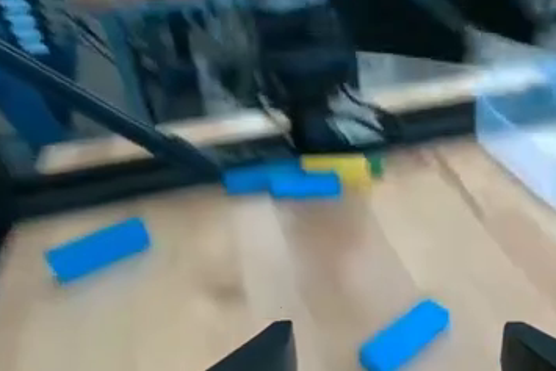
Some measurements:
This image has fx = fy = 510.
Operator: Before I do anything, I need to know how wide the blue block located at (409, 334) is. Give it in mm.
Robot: 29 mm.
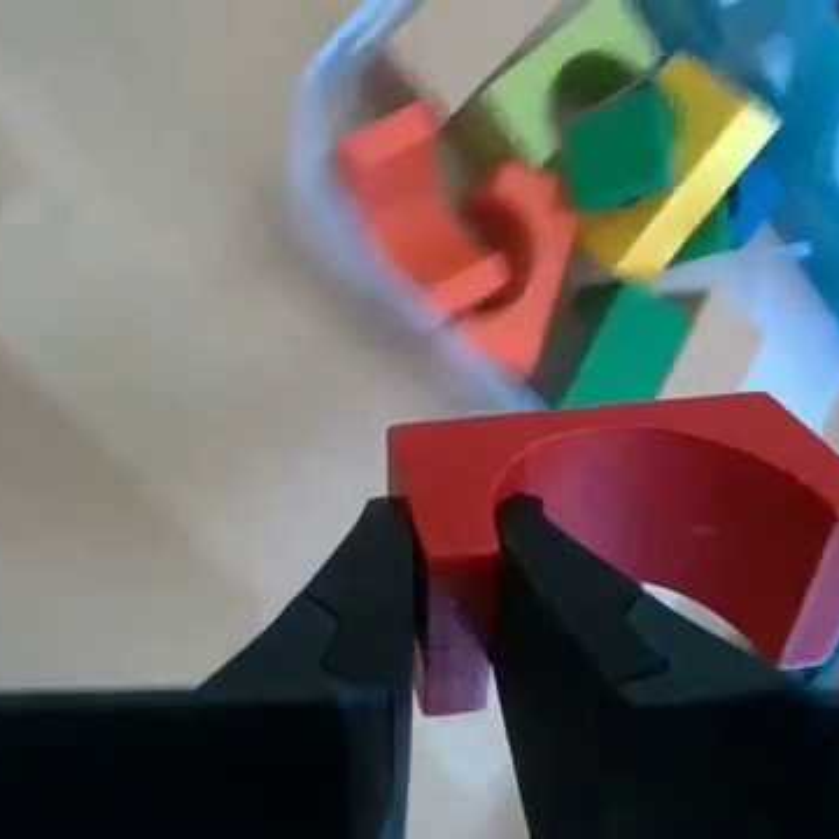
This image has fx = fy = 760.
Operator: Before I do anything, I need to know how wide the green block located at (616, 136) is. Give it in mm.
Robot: 32 mm.
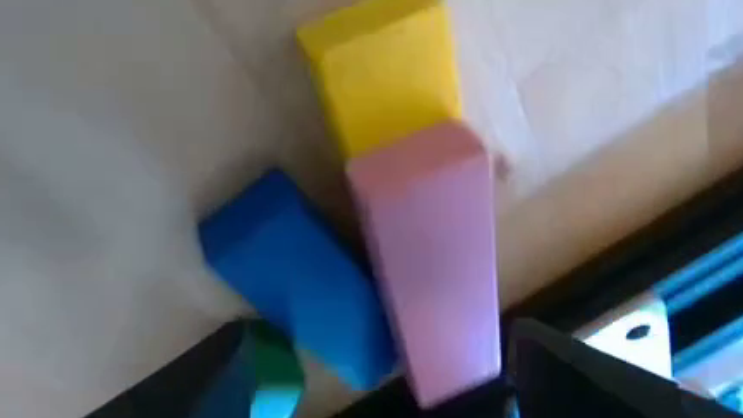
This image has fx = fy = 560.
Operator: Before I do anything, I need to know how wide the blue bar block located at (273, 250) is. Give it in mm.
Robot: 24 mm.
